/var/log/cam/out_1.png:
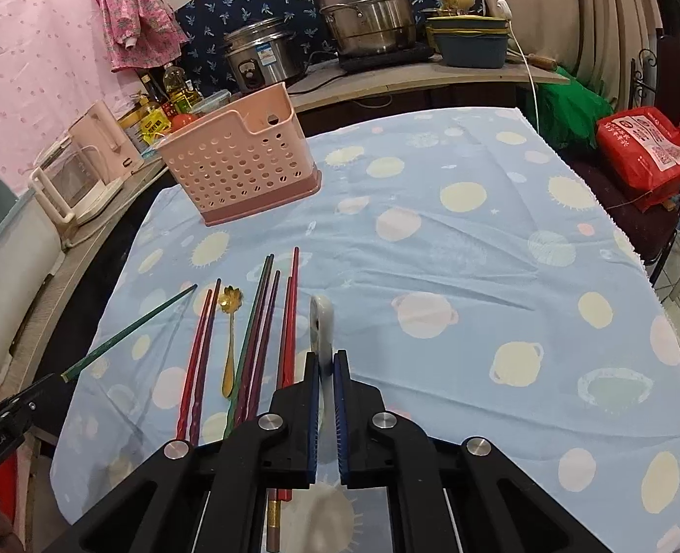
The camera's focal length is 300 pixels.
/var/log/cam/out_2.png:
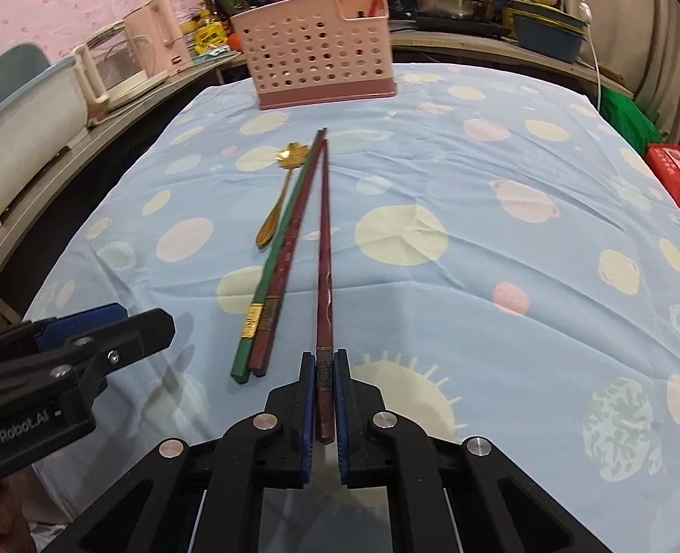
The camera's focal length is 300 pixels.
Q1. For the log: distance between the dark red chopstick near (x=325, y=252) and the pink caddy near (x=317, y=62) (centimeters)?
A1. 27.6

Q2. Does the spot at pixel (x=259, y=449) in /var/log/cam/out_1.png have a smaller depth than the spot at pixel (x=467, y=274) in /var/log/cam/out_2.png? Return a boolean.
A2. true

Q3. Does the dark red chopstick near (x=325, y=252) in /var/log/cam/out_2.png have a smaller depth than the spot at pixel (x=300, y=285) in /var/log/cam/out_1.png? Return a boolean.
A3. true

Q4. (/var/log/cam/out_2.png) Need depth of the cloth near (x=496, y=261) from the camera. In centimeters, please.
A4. 14.8

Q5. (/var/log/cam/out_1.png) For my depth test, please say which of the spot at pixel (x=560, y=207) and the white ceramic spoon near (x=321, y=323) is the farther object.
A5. spot at pixel (x=560, y=207)

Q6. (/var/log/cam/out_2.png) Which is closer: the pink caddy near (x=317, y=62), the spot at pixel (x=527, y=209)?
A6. spot at pixel (x=527, y=209)

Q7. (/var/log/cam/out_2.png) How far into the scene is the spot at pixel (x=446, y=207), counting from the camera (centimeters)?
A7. 17.9

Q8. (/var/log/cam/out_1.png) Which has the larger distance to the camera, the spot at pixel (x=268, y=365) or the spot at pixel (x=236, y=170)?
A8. spot at pixel (x=236, y=170)

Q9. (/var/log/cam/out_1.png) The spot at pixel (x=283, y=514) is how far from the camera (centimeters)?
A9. 15.2

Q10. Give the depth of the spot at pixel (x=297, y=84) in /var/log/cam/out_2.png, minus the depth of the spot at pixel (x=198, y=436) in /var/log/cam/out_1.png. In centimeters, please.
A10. 12.0

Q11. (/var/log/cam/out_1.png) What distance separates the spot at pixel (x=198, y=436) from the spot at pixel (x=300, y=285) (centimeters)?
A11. 16.6

